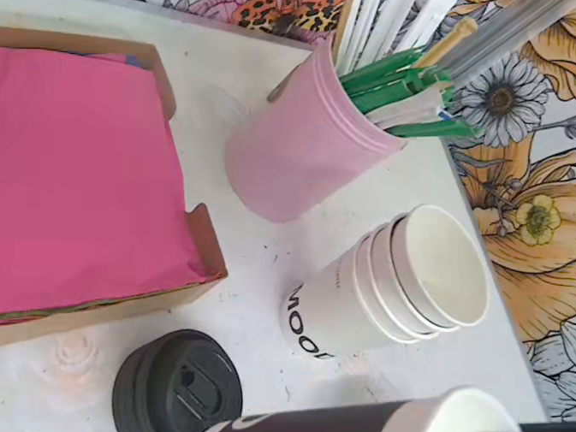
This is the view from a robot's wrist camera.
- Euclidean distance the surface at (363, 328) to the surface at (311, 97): 17.9 centimetres
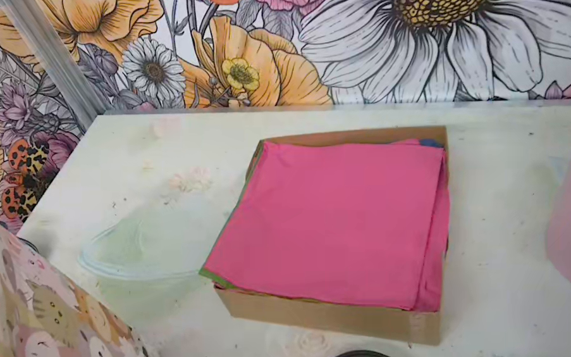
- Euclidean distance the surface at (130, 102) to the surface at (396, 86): 46.9 centimetres
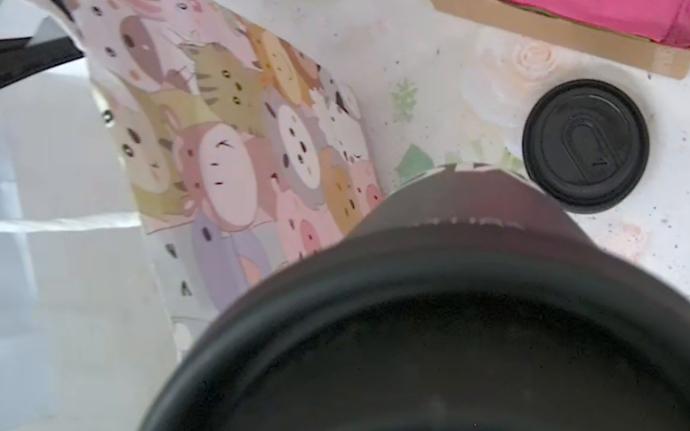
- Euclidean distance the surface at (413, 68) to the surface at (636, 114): 18.0 centimetres
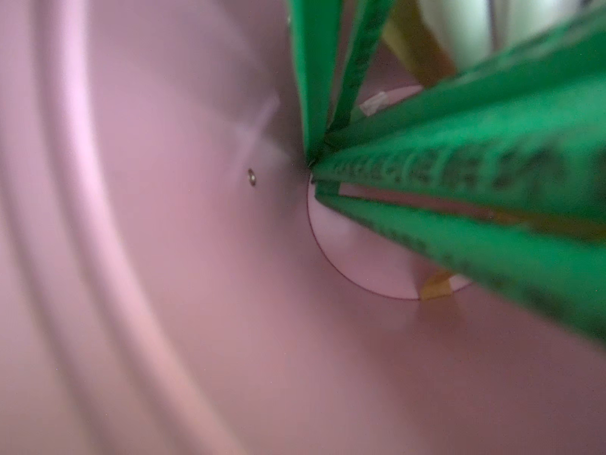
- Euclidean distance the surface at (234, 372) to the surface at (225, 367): 0.3 centimetres
